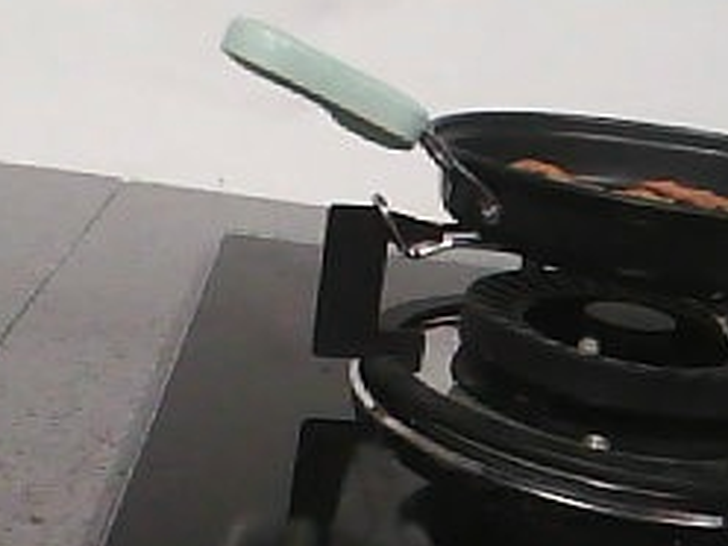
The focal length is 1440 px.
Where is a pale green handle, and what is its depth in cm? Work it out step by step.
Position in the image: (356, 98)
Endpoints: (226, 32), (421, 135)
Size in the image = √((421 − 226)² + (135 − 32)²) = 221 px
Real size ≈ 6.2 cm
Distance from the camera = focal length × real size / size in the image = 1440 × 6.2 / 221 = 40.4 cm
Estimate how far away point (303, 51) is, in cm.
38.9
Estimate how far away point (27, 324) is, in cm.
51.0
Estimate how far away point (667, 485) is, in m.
0.396
